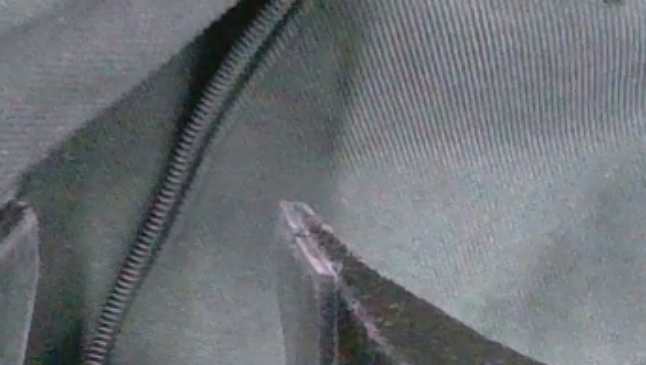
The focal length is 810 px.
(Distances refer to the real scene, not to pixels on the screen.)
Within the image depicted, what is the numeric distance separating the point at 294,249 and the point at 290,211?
18 millimetres

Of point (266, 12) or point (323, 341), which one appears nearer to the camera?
point (323, 341)

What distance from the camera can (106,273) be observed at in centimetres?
16.4

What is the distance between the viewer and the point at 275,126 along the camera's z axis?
0.166 meters

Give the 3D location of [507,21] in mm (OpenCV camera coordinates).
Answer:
(35, -31, 162)

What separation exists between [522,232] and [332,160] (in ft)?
0.145

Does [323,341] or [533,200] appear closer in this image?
[323,341]

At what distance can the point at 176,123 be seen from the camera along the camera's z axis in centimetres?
16.1

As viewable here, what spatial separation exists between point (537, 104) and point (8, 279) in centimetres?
10.7

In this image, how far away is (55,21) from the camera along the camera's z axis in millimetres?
142

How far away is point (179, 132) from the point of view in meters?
0.162

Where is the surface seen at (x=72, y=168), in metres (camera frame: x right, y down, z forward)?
(-0.050, -0.003, 0.155)

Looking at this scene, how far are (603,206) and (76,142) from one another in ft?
0.361

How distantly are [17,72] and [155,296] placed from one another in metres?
0.057

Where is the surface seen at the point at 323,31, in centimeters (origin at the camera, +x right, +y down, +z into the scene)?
(0.0, -3.0, 16.2)

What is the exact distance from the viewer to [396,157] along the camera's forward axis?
17.0 cm

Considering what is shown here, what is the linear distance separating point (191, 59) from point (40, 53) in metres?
0.030

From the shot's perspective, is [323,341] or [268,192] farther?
[268,192]

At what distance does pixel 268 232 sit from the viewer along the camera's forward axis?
0.557 ft

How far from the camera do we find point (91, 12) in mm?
142

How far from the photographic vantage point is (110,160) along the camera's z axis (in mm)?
158
